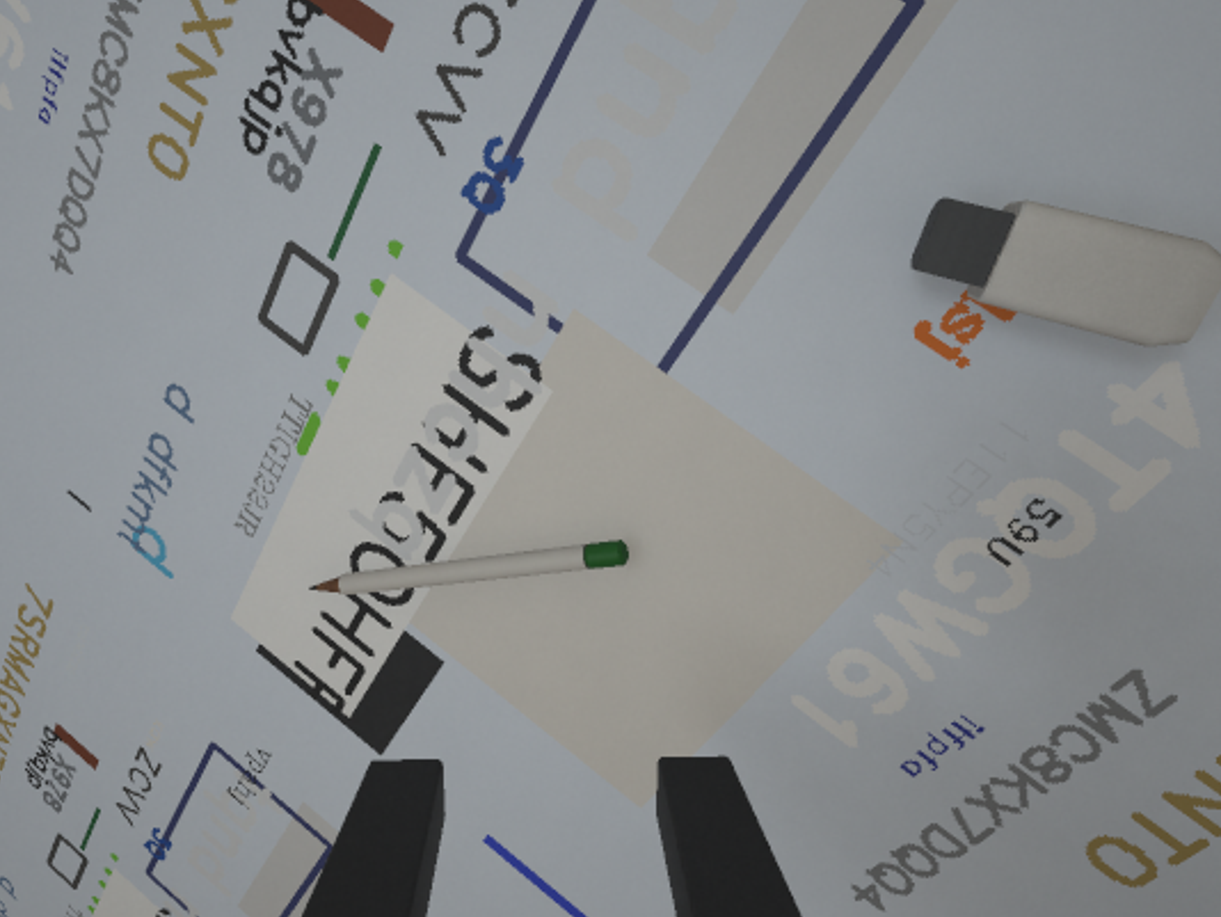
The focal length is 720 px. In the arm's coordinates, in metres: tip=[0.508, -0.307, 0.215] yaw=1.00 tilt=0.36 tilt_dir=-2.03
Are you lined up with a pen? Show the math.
Pen: at (481, 568)
Going straight down, the gripper lands at: (699, 493)
Offset right in the image ≈ -0.065 m
Offset up in the image ≈ -0.030 m
Image right, in the arm's axes = (cos(yaw), sin(yaw)) = (cos(1.00), sin(1.00)) = (0.540, 0.841)
Image up, in the arm's axes = (-sin(yaw), cos(yaw)) = (-0.841, 0.540)
Move = offset right * image right + offset up * image up = -0.065 * (0.540, 0.841) + (-0.030) * (-0.841, 0.540) = (-0.010, -0.071) m
Goal = tip + move = (0.508, -0.307) + (-0.010, -0.071) = (0.498, -0.378) m
Length of the move = sqrt((-0.010)^2 + (-0.071)^2) = 0.072 m
Lined up (within 0.02 m)? 0.072 >= 0.02, so no
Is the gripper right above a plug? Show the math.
Plug: at (1075, 268)
Going straight down, the gripper lands at: (699, 493)
Offset right in the image ≈ 0.072 m
Offset up in the image ≈ 0.063 m
Image right, in the arm's axes = (cos(yaw), sin(yaw)) = (cos(1.00), sin(1.00)) = (0.540, 0.841)
Image up, in the arm's axes = (-sin(yaw), cos(yaw)) = (-0.841, 0.540)
Move = offset right * image right + offset up * image up = 0.072 * (0.540, 0.841) + 0.063 * (-0.841, 0.540) = (-0.014, 0.095) m
Goal = tip + move = (0.508, -0.307) + (-0.014, 0.095) = (0.494, -0.212) m
Length of the move = sqrt((-0.014)^2 + 0.095^2) = 0.096 m
Lined up (within 0.02 m)? 0.096 >= 0.02, so no
